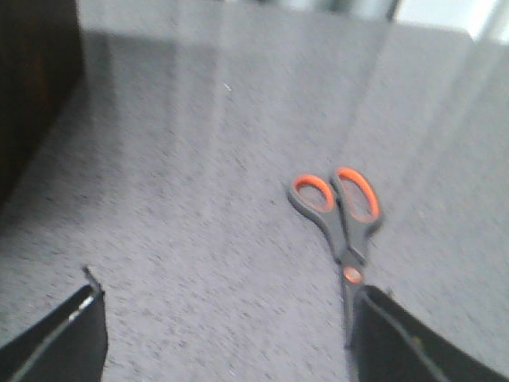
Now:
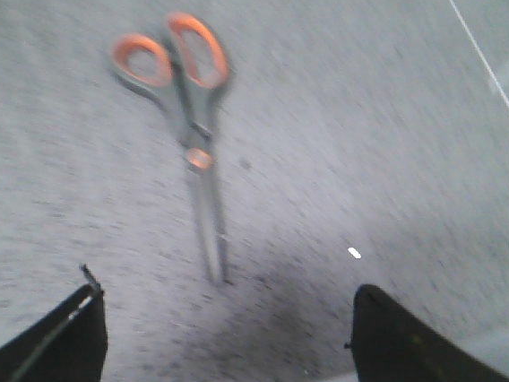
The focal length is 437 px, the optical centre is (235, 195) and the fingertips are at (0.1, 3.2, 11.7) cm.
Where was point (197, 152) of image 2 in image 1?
[351, 270]
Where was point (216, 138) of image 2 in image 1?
[366, 264]
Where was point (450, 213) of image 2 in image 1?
out of view
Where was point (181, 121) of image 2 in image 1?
[341, 243]
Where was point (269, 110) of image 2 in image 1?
[412, 254]
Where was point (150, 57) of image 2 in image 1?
[319, 192]
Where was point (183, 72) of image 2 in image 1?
[344, 207]
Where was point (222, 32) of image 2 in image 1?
[377, 188]
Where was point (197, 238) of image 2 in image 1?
[342, 340]
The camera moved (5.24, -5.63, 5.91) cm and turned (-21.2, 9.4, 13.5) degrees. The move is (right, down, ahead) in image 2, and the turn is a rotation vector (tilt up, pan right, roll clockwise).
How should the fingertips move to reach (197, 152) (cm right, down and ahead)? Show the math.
In image 1: (351, 270)
Lens distortion: small
Corrected for the turn = (351, 270) rotated by (21.2, -9.4, -13.5) degrees = (273, 87)
Disparity in x = 273 − 197 = 76 px
Pixels from centre = 273 − 235 = 38 px
Depth = (focal length × move right − pixels from centre × move ahead) ÷ disparity = (437 × 5.24 − 38 × 5.91) ÷ 76 = (2289.88 − 224.58) ÷ 76 = 2065.3 ÷ 76 = 27.2 cm
Right of the camera = (x − centre x) × depth ÷ focal length = (197 − 235) × 27.2 ÷ 437 = -2.4 cm
Down from the camera = (y − centre y) × depth ÷ focal length = (152 − 195) × 27.2 ÷ 437 = -2.7 cm
From the fingertips = (right, down, depth) − fingertips = (-2.4, -2.7, 27.2) − (0.1, 3.2, 11.7) = (-2.5, -5.9, 15.5) cm
Would the fingertips close on that exact spot? no
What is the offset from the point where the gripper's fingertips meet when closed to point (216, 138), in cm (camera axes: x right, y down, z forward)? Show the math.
In image 1: (366, 264)
Lens distortion: small
Corrected for the turn = (366, 264) rotated by (21.2, -9.4, -13.5) degrees = (286, 78)
Disparity in x = 286 − 216 = 70 px
Pixels from centre = 286 − 235 = 51 px
Depth = (focal length × move right − pixels from centre × move ahead) ÷ disparity = (437 × 5.24 − 51 × 5.91) ÷ 70 = (2289.88 − 301.41) ÷ 70 = 1988.47 ÷ 70 = 28.4 cm
Right of the camera = (x − centre x) × depth ÷ focal length = (216 − 235) × 28.4 ÷ 437 = -1.2 cm
Down from the camera = (y − centre y) × depth ÷ focal length = (138 − 195) × 28.4 ÷ 437 = -3.7 cm
From the fingertips = (right, down, depth) − fingertips = (-1.2, -3.7, 28.4) − (0.1, 3.2, 11.7) = (-1.3, -6.9, 16.7) cm
Would the fingertips close on that exact spot? no
